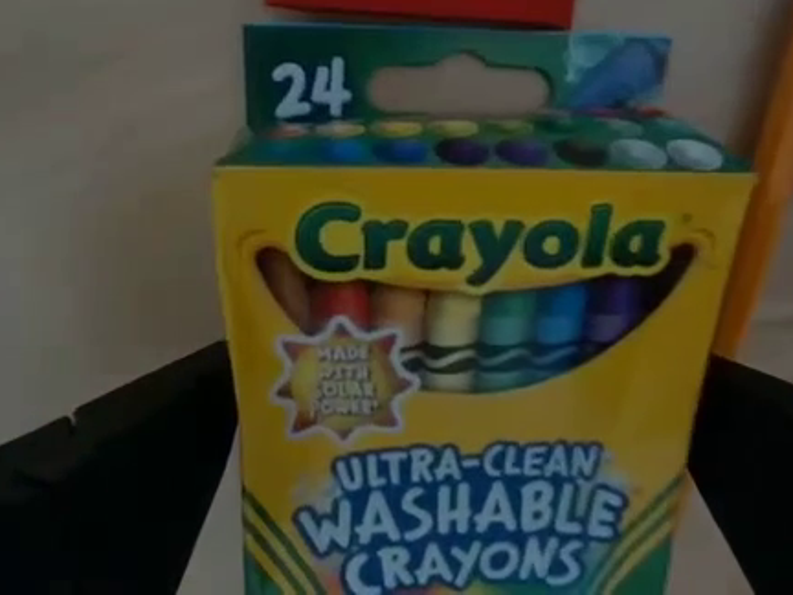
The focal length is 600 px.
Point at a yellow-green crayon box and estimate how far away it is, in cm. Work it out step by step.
Position in the image: (472, 261)
Edge pixels: (226, 310), (716, 310)
Span in the image = 716 - 226 = 490 px
Physical span ≈ 6.8 cm
Depth = focal length × physical span / span in the image = 600 × 6.8 / 490 = 8.3 cm
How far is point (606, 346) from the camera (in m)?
0.085
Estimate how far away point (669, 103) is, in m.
0.104
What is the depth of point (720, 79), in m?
0.104
